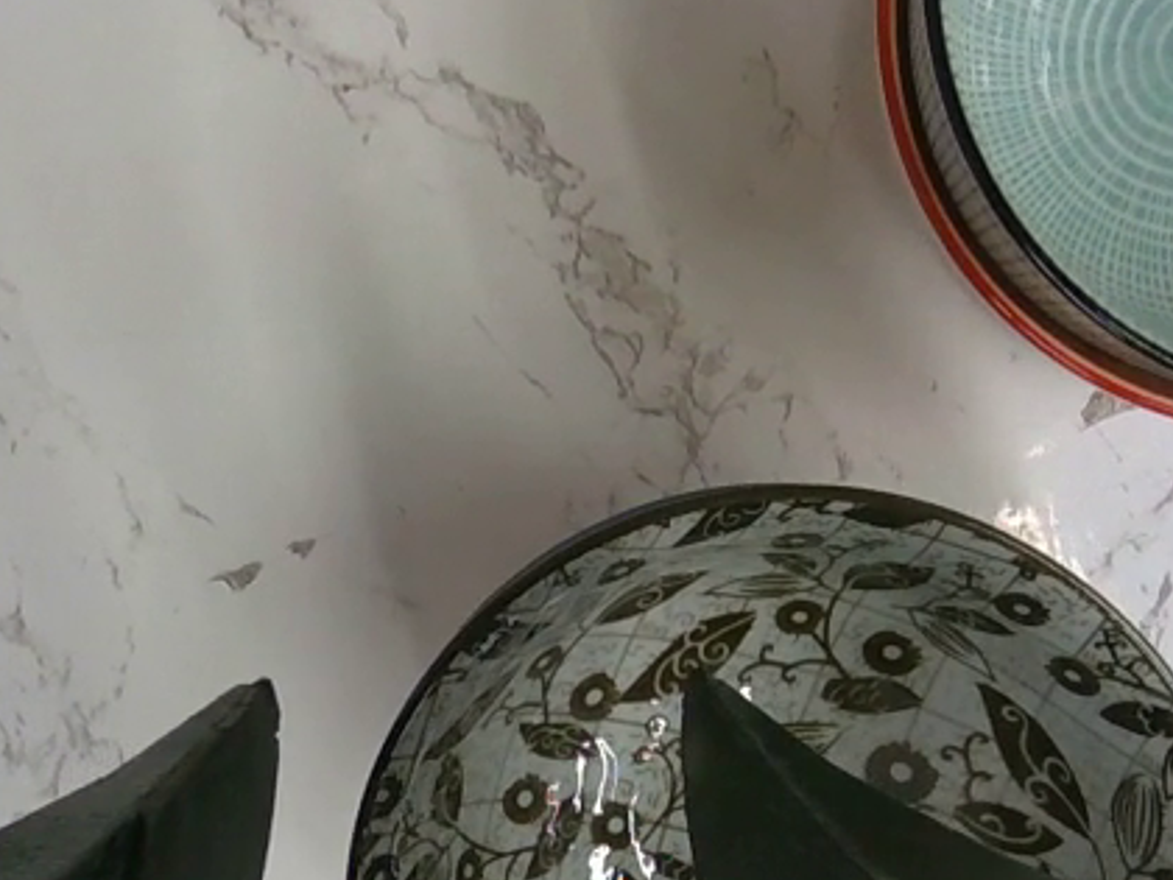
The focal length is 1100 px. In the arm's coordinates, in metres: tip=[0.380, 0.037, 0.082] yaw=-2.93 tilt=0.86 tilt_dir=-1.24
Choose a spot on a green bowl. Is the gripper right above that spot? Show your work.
Green bowl: at (1152, 54)
Spot straight below the gripper: (477, 704)
Gap right in the picture ≈ 0.103 m
Gap up in the picture ≈ 0.099 m
Picture right, in the arm's axes = (cos(yaw), sin(yaw)) = (cos(-2.93), sin(-2.93)) = (-0.978, -0.210)
Picture up, in the arm's axes = (-sin(yaw), cos(yaw)) = (0.210, -0.978)
Move = gap right × picture right + gap up × picture up = 0.103 × (-0.978, -0.210) + 0.099 × (0.210, -0.978) = (-0.080, -0.118) m
New position = tip + move = (0.380, 0.037) + (-0.080, -0.118) = (0.300, -0.081) m
Length of the move = √((-0.080)² + (-0.118)²) = 0.143 m
Lined up (within 0.02 m)? 0.143 ≥ 0.02, so no
